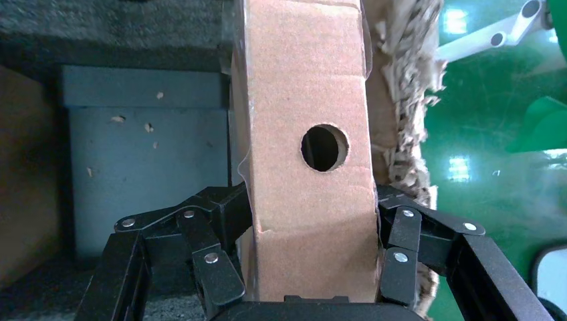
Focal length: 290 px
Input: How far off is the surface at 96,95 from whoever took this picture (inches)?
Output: It's 11.7 inches away.
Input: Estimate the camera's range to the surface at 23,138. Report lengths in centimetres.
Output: 28.2 centimetres.
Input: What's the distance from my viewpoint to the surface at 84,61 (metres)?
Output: 0.275 metres.
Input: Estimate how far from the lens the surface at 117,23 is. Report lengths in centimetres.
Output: Close to 23.5 centimetres.
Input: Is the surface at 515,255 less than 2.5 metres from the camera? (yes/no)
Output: Yes.
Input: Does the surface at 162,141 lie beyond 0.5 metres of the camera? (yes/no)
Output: No.
